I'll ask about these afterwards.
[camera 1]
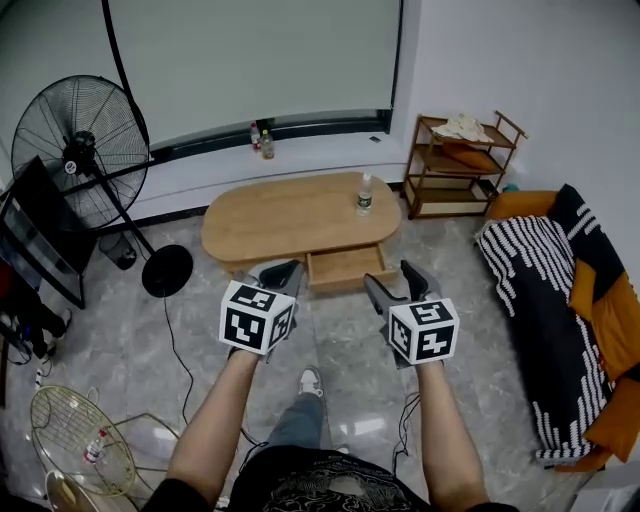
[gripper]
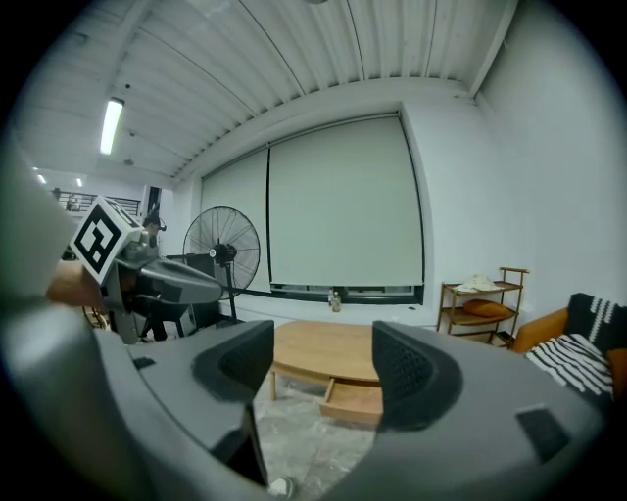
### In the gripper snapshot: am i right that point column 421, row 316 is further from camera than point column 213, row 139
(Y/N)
N

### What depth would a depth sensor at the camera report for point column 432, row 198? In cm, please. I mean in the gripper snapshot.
109 centimetres

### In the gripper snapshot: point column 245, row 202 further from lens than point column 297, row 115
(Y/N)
Y

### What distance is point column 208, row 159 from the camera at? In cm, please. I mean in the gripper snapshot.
204 centimetres

